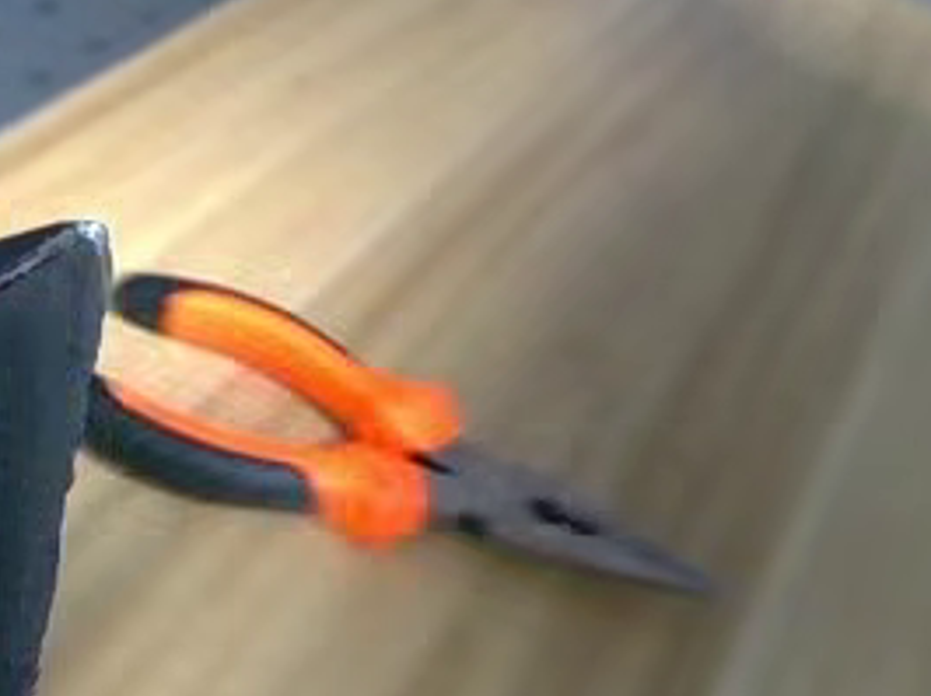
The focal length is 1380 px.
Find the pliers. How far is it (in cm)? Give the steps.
Location: (400, 477)
Opposite edges: (376, 543), (429, 383)
Size in the image = √((429 - 376)² + (543 - 383)²) = 169 px
True size ≈ 4.1 cm
Distance = focal length · true size / size in the image = 1380 · 4.1 / 169 = 33.5 cm
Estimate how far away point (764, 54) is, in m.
0.539
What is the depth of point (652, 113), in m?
0.483
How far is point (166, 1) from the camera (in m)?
0.430
